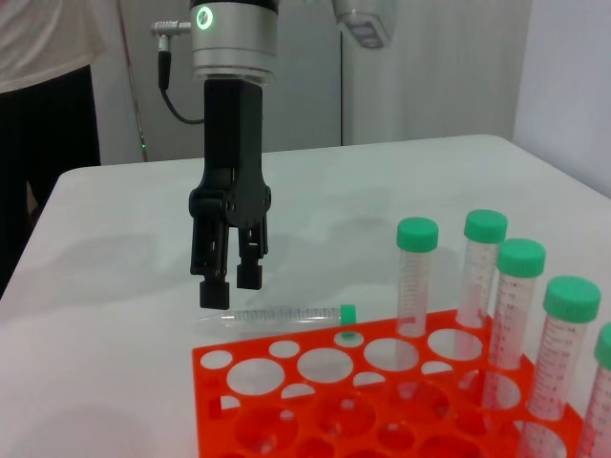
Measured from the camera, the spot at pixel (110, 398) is 37.2 cm away.
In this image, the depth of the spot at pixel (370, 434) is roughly 27.2 cm.
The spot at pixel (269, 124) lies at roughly 195.9 cm from the camera.
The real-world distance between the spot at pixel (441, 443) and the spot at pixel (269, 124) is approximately 175.9 cm.
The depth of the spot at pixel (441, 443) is 27.4 cm.
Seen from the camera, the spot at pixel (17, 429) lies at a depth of 34.7 cm.
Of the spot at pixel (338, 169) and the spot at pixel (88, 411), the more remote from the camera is the spot at pixel (338, 169).
